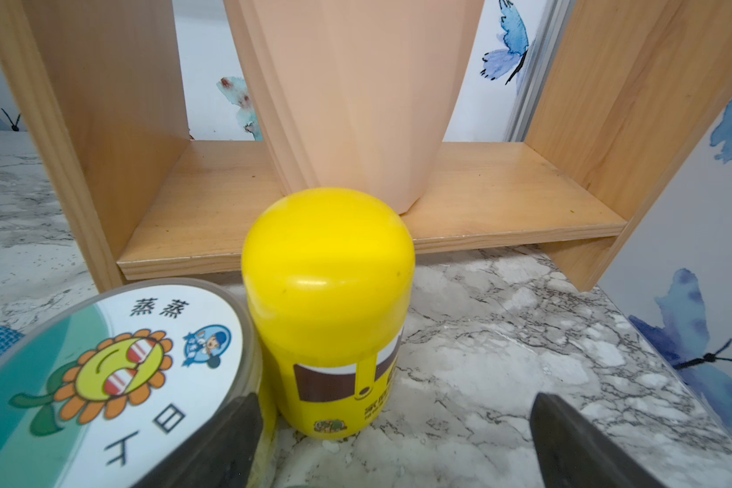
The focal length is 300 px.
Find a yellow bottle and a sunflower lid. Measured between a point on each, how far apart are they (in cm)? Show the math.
Yellow bottle: pixel (329, 304), depth ≈ 10.5 cm
Sunflower lid: pixel (100, 373), depth ≈ 10.0 cm
Offset across the image ≈ 8.0 cm
Depth offset = 10.5 - 10.0 = 0.5 cm
Distance = √(offset across the image² + depth offset²) = √(8.0² + 0.5²) = 8.0 cm
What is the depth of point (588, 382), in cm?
21.4
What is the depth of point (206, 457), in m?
0.072
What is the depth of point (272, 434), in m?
0.144
